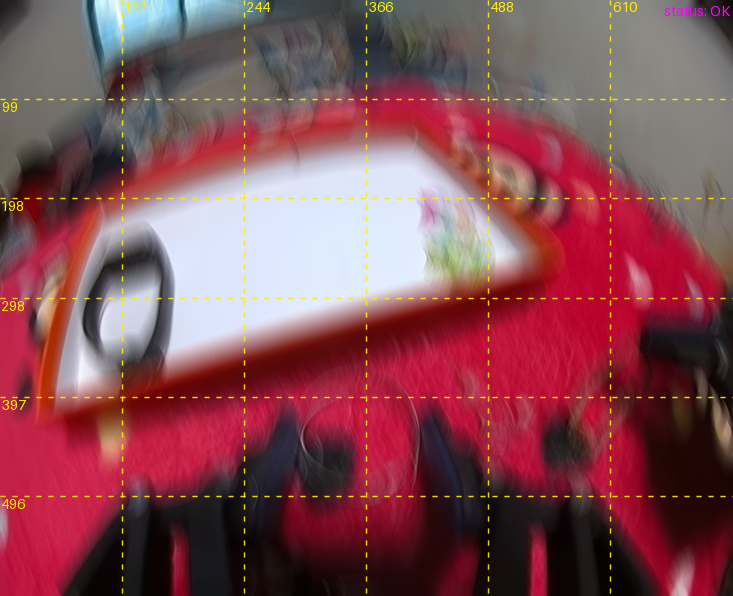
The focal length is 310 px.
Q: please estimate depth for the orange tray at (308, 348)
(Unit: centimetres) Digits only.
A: 12.6
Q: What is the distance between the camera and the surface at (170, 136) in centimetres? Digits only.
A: 112.1
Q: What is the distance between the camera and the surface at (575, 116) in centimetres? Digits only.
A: 128.5
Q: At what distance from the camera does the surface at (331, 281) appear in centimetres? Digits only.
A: 16.9
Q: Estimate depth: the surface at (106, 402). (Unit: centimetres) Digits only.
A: 9.7
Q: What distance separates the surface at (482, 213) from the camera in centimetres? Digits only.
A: 21.3
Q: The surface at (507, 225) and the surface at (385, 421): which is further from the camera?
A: surface at (507, 225)
